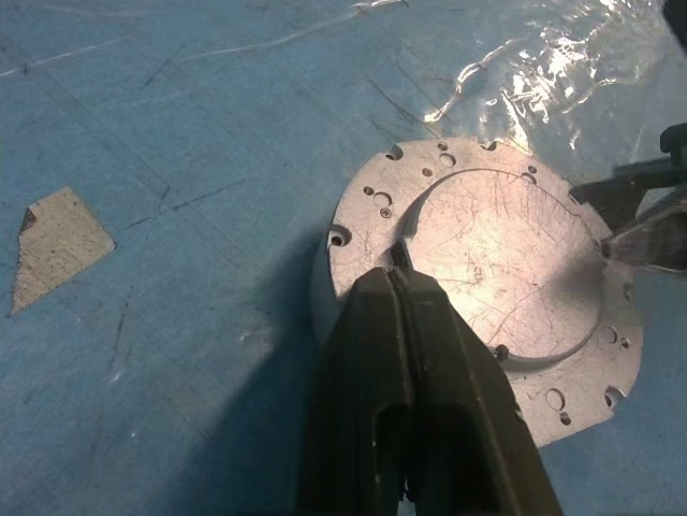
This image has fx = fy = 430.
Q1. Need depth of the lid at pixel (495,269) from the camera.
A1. 4.7 in

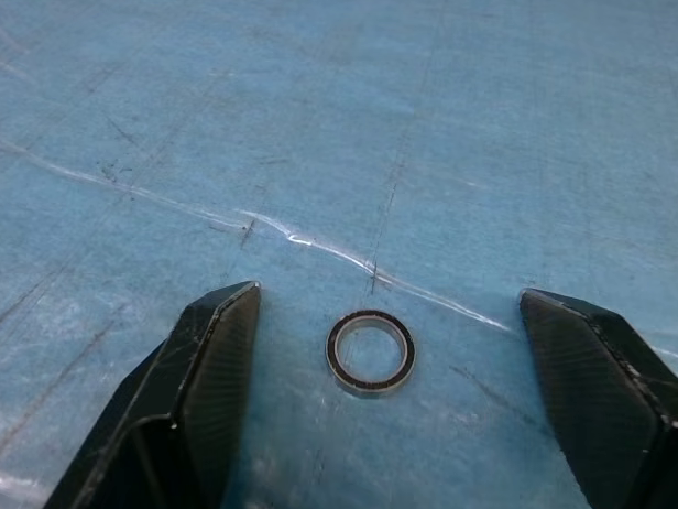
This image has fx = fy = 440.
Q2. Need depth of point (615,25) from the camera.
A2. 9.0 in

